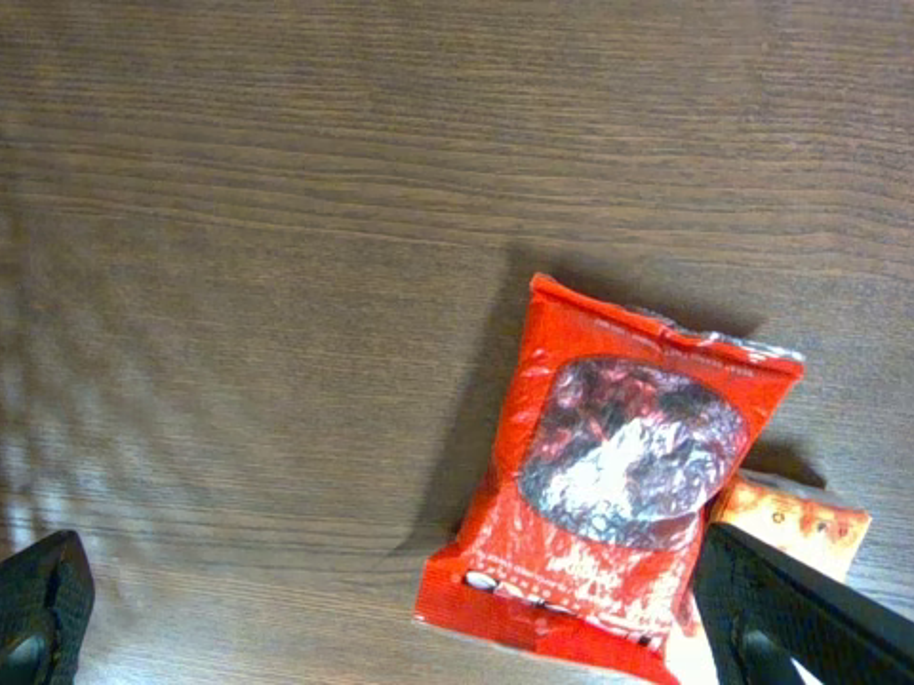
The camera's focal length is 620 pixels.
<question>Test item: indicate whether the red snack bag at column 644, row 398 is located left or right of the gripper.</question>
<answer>right</answer>
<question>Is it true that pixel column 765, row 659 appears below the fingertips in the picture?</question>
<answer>yes</answer>
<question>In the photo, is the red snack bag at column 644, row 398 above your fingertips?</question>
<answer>yes</answer>
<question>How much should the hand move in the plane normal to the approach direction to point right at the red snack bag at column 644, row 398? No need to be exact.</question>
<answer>0.10 m right and 0.06 m down</answer>
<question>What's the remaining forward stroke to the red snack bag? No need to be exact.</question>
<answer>approx. 0.14 m</answer>
